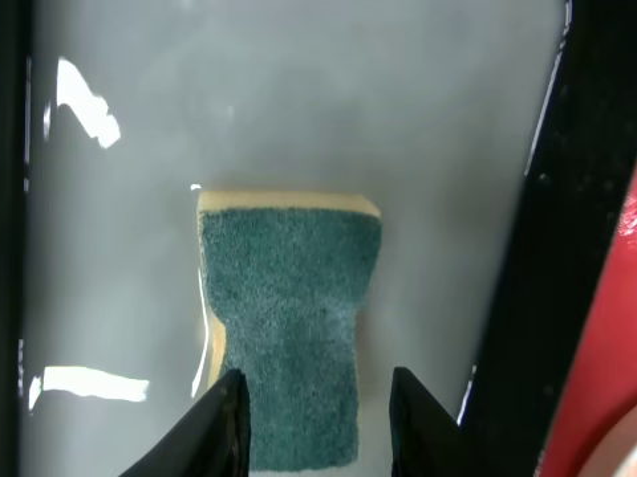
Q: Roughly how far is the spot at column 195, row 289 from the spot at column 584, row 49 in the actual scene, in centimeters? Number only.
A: 15.5
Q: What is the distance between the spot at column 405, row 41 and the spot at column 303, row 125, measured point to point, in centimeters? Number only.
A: 4.4
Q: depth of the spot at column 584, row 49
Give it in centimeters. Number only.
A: 14.1
